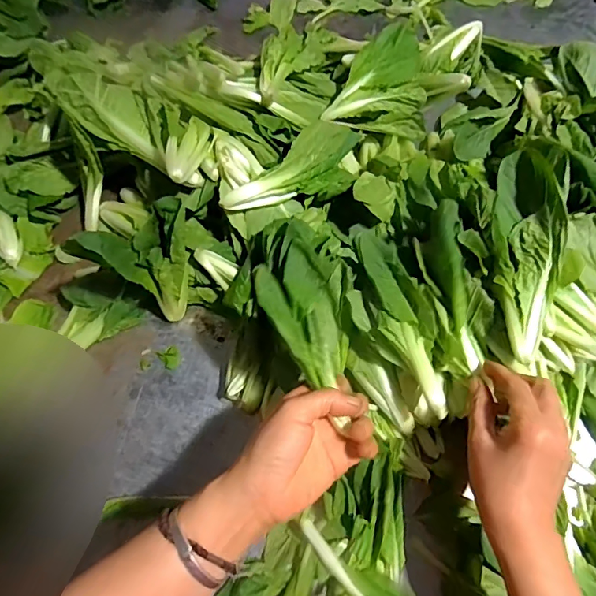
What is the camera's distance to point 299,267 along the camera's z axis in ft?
1.268

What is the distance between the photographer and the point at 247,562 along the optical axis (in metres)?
0.401

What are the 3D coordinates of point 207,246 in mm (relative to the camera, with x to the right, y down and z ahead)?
(-93, -54, 472)

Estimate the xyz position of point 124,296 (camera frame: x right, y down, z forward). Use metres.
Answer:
(-0.173, -0.001, 0.465)

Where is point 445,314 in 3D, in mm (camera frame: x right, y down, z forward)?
(130, 14, 382)

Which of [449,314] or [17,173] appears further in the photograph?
[17,173]

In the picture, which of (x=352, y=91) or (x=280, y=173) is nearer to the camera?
(x=280, y=173)

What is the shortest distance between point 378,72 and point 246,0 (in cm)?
30.8

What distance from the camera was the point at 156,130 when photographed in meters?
0.466

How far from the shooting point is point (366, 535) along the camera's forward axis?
0.381 metres

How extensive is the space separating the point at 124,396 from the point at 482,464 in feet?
1.152

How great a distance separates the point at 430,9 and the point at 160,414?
66.0 cm

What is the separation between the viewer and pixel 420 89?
0.520 meters

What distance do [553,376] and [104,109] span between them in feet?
1.746

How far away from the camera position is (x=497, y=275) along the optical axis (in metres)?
0.378

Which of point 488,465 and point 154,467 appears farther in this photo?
point 154,467

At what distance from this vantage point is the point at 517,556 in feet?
0.968

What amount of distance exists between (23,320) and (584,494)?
0.598m

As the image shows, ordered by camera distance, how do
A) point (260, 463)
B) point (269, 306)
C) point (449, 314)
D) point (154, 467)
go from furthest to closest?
point (154, 467)
point (449, 314)
point (269, 306)
point (260, 463)

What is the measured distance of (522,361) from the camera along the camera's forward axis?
1.190 feet

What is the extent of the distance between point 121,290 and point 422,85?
412mm

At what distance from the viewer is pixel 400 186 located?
1.674 ft

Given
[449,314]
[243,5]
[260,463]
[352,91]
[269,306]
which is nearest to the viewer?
[260,463]
